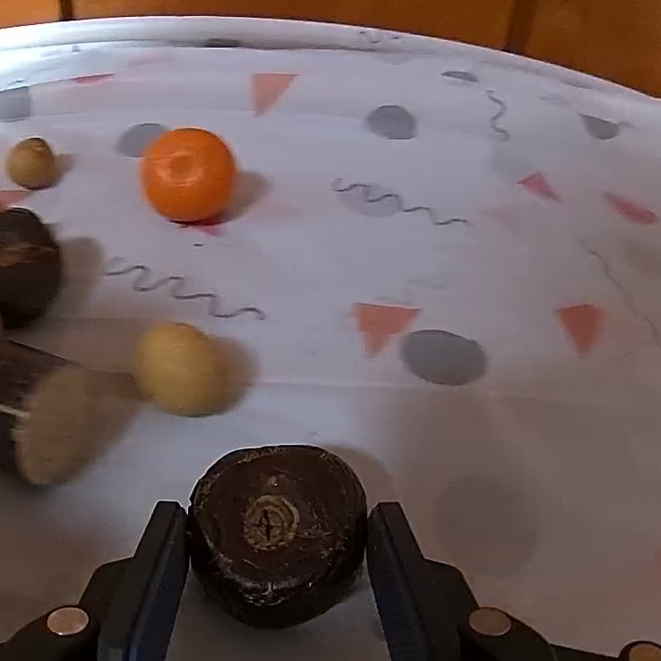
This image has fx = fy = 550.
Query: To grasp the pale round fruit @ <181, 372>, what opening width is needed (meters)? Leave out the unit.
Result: 0.027
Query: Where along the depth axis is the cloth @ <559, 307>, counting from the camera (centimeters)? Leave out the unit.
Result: 20.3
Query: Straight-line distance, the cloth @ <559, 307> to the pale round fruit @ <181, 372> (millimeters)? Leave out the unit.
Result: 153
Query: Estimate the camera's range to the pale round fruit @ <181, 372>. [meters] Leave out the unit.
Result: 0.150
